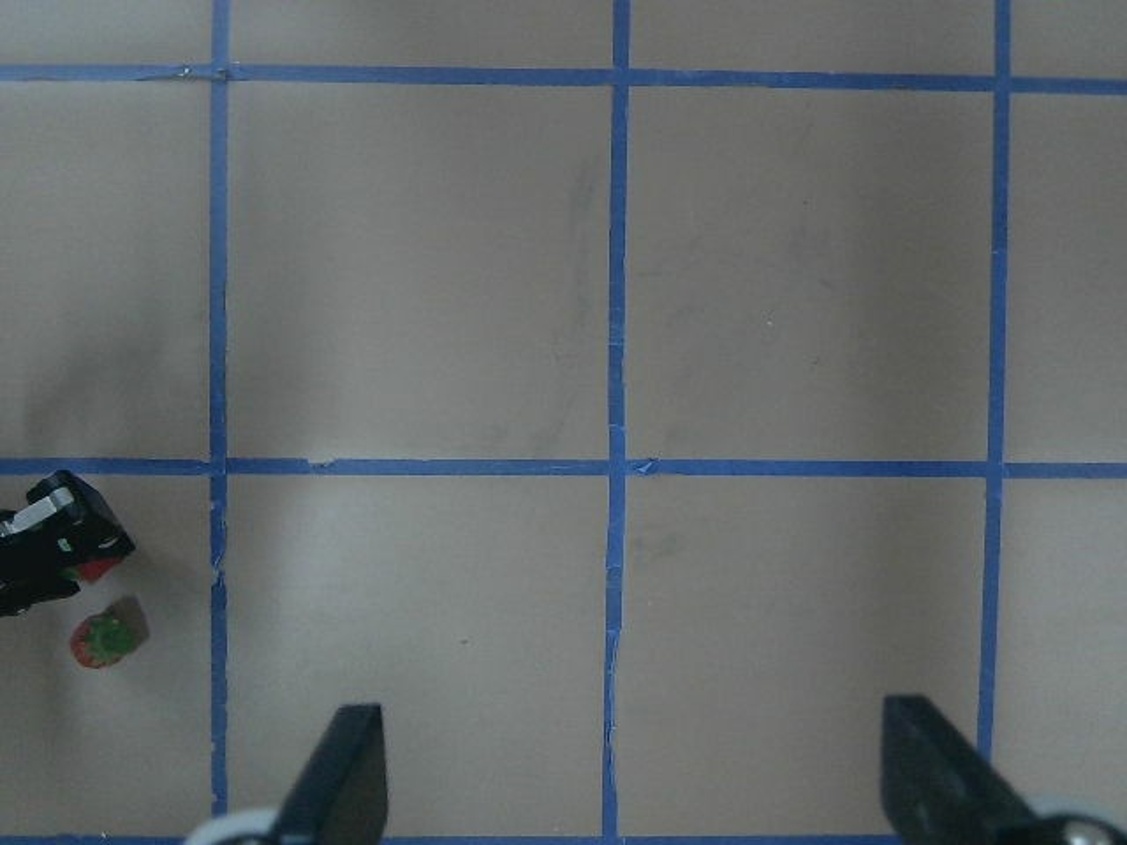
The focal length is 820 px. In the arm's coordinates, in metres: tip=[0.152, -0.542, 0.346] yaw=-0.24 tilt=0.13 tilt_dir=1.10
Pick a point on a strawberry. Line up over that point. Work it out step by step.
Strawberry: at (103, 638)
Where the gripper would land: (575, 533)
Gap right in the image ≈ -0.279 m
Gap up in the image ≈ -0.052 m
Image right, in the arm's axes = (cos(yaw), sin(yaw)) = (cos(-0.24), sin(-0.24)) = (0.971, -0.238)
Image up, in the arm's axes = (-sin(yaw), cos(yaw)) = (0.238, 0.971)
Move = gap right * image right + gap up * image up = -0.279 * (0.971, -0.238) + (-0.052) * (0.238, 0.971) = (-0.283, 0.016) m
Target = tip + move = (0.152, -0.542) + (-0.283, 0.016) = (-0.131, -0.526) m
Distance to move = sqrt((-0.283)^2 + 0.016^2) = 0.283 m
Lined up before moving (within 0.02 m)? 0.283 >= 0.02, so no
